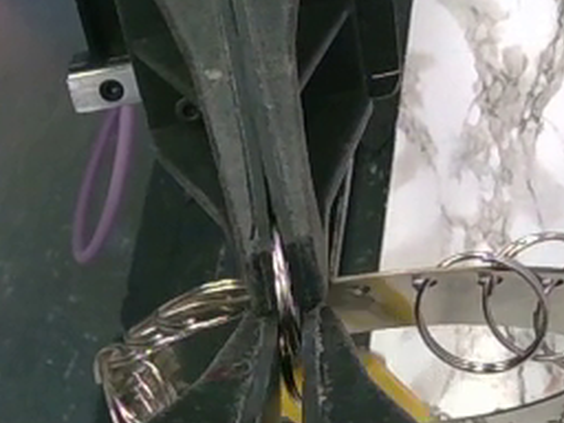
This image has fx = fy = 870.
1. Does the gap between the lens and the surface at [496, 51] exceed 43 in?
nope
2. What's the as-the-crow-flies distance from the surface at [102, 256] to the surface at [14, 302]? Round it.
3 in
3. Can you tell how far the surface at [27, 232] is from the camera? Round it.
22 in
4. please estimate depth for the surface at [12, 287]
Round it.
22 in
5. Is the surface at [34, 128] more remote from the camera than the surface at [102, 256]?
yep
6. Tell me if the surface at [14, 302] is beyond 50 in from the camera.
nope
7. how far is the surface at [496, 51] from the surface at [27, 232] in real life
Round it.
12 in
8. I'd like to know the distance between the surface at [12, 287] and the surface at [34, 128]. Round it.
5 in
